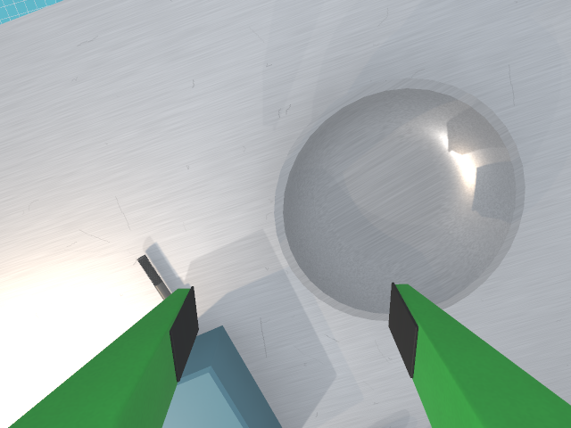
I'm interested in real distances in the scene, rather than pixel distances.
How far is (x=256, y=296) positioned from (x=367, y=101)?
3.53 inches

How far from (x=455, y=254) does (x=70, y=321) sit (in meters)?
0.16

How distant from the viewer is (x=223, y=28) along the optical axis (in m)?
0.13

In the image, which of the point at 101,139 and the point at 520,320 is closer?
the point at 101,139

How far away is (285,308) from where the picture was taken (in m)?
0.16

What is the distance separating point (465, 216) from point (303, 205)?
61 millimetres

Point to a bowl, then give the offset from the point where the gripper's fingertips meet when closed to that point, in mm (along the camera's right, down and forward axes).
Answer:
[399, 196], offset (41, -36, 25)

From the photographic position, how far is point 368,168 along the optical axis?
0.452 feet

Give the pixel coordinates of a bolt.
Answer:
(153, 276)

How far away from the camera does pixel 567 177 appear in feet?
0.47

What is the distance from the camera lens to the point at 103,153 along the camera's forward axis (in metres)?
0.14

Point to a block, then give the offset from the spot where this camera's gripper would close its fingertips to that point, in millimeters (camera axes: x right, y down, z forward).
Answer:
(218, 389), offset (-27, 35, 18)

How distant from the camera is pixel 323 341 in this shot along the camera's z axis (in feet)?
0.53

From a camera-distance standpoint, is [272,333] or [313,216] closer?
[313,216]

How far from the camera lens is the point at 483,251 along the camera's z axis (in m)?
0.13

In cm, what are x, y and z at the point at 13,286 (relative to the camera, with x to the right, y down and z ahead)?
(-11.4, 3.1, 15.4)

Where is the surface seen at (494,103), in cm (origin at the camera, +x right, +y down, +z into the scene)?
(7.7, -4.1, 13.6)

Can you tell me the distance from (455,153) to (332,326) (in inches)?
3.42

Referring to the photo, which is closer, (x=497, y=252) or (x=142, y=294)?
(x=497, y=252)

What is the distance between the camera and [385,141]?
0.14m
